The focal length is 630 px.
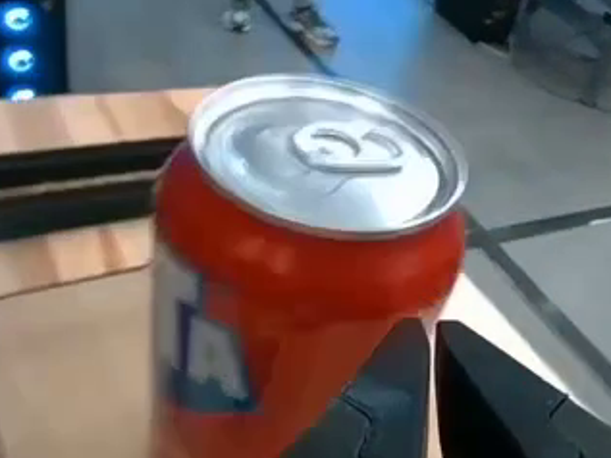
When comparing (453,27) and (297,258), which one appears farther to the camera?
(453,27)

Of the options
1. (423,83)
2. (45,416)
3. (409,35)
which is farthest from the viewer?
(409,35)

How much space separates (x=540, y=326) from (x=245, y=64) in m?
1.598

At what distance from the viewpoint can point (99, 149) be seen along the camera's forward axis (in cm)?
54.3

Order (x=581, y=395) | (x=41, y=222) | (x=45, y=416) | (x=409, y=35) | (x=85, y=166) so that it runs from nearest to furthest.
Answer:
1. (x=45, y=416)
2. (x=41, y=222)
3. (x=85, y=166)
4. (x=581, y=395)
5. (x=409, y=35)

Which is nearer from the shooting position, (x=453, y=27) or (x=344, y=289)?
(x=344, y=289)

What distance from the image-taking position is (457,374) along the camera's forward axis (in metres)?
0.085

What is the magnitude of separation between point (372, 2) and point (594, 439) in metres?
3.735

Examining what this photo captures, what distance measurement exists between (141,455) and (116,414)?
1.7 cm

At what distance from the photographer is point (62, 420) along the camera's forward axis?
0.206 m

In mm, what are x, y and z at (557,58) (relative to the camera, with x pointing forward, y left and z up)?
(3171, -1329, 899)

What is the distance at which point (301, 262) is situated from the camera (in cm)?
12.3

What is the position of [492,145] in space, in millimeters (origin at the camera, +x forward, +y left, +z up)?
(2486, -763, 342)

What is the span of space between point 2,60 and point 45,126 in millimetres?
1353

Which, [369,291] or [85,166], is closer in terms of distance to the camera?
[369,291]

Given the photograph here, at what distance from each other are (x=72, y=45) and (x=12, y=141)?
210.3 cm

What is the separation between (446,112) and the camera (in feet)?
8.701

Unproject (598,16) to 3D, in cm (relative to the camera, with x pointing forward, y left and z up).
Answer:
(311.4, -152.6, 111.2)

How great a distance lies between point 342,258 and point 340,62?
2.819m

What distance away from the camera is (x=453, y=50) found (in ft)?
10.525

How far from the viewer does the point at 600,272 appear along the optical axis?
6.370ft

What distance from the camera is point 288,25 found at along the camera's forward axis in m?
3.012

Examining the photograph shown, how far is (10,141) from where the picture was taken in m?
0.562
